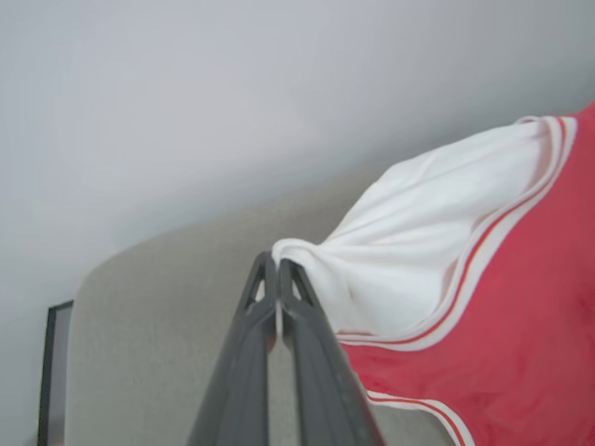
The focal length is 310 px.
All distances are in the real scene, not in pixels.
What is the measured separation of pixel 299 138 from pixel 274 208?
0.501ft

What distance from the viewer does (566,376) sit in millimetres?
293

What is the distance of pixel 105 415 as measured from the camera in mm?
335

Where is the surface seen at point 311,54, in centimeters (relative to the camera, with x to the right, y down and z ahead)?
(1.9, -22.6, 40.0)

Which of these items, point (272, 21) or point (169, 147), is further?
point (169, 147)

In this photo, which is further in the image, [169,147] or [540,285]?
[169,147]

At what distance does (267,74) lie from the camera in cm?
41.3

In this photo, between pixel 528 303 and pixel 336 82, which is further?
pixel 336 82

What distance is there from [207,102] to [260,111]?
0.079 meters

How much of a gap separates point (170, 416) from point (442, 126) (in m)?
0.599

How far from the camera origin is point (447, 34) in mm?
411

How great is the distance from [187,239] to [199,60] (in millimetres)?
240

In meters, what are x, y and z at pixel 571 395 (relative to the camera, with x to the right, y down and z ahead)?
(0.254, 0.160, 0.287)

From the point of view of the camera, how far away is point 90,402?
1.136 feet

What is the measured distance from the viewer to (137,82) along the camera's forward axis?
0.380m

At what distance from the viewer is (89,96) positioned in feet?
1.191

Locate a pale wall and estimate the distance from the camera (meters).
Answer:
[131, 111], 0.402 meters

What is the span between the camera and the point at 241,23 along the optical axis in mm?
345
